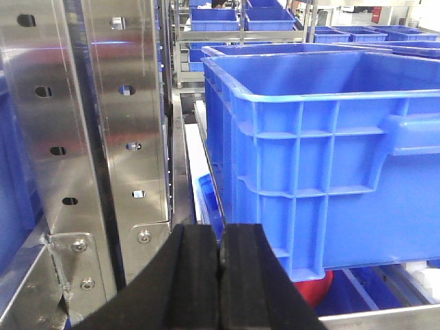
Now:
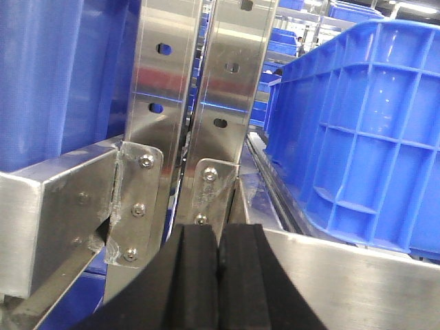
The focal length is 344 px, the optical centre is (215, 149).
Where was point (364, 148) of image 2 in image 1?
[267, 204]
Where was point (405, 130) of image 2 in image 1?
[297, 186]
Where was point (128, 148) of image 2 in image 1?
[57, 240]
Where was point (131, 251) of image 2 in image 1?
hidden
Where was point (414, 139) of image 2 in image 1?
[308, 189]
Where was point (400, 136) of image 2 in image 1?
[294, 192]
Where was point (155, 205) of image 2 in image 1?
[102, 276]
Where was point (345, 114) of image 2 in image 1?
[247, 170]
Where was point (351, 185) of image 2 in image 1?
hidden
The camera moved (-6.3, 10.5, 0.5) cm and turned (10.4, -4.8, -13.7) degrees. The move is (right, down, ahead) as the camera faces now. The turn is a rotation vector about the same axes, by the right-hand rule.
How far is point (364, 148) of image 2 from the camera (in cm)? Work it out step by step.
Same point in image 1: (267, 204)
Lens distortion: small
Without the rotation = (267, 204) rotated by (-10.4, 4.8, 13.7) degrees = (277, 287)
Parallax in y = 287 − 148 = 139 px
Pixels from centre = 287 − 149 = 138 px
Depth = (focal length × move down − pixels from centre × move ahead) / parallax = (344 × 10.5 − 138 × 0.5) / 139 = (3612 − 69) / 139 = 3543 / 139 = 25.5 cm
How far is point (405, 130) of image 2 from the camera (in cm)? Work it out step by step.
Same point in image 1: (297, 186)
Lens distortion: small
Without the rotation = (297, 186) rotated by (-10.4, 4.8, 13.7) degrees = (312, 276)
Parallax in y = 276 − 130 = 146 px
Pixels from centre = 276 − 149 = 127 px
Depth = (focal length × move down − pixels from centre × move ahead) / parallax = (344 × 10.5 − 127 × 0.5) / 146 = (3612 − 63.5) / 146 = 3548.5 / 146 = 24.3 cm
